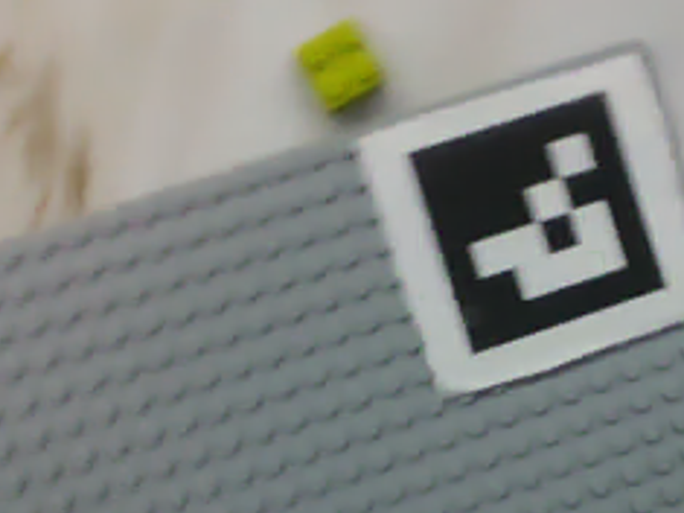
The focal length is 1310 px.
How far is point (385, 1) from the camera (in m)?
0.31
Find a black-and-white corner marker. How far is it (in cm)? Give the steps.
Position in the image: (528, 196)
Edges: (397, 270), (679, 179)
Apparent span = √((679 - 397)² + (270 - 179)²) = 296 px
Actual span ≈ 7.2 cm
Distance from the camera = focal length · actual span / apparent span = 1310 · 7.2 / 296 = 31.9 cm
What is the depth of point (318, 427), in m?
0.31
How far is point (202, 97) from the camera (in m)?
0.31
